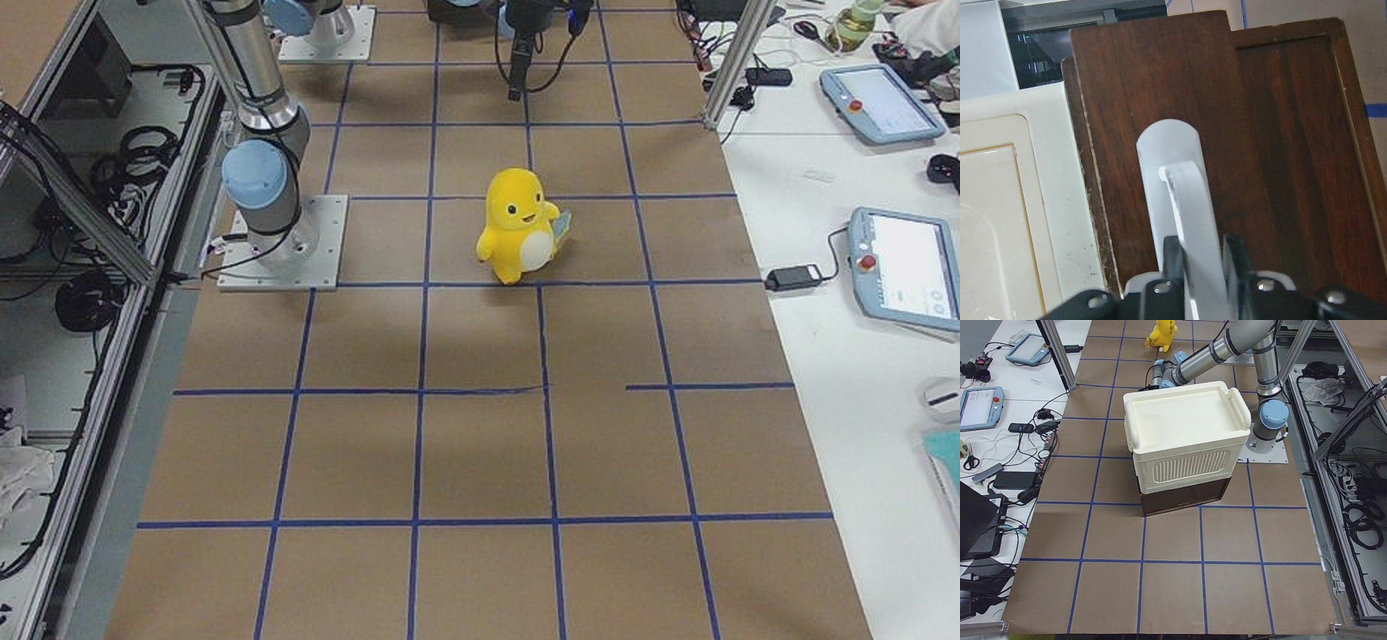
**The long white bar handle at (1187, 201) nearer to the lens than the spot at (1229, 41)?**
yes

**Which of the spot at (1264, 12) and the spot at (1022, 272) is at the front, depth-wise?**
the spot at (1022, 272)

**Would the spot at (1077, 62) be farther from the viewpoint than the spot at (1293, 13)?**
no

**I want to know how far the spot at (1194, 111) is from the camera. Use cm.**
about 18.9 cm

